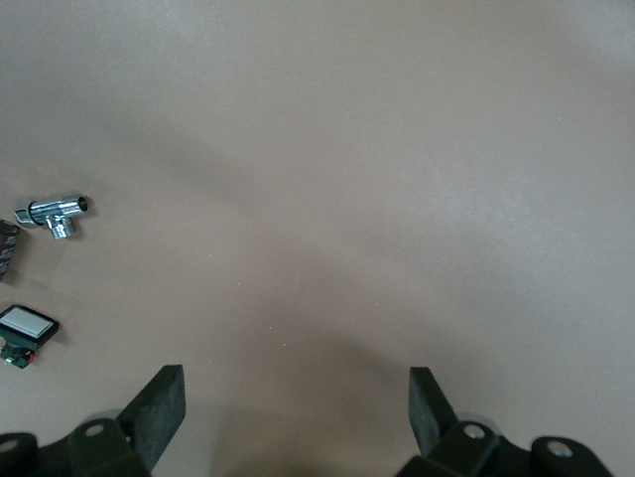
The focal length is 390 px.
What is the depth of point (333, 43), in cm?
34.1
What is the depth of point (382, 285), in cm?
40.8
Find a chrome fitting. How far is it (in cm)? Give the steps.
Location: (56, 215)
Edges: (50, 200), (55, 238)
Size in the image = √((55 − 50)² + (238 − 200)²) = 38 px
Physical size ≈ 3.6 cm
Distance = focal length × physical size ÷ size in the image = 390 × 3.6 ÷ 38 = 36.9 cm
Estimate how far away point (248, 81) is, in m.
0.35
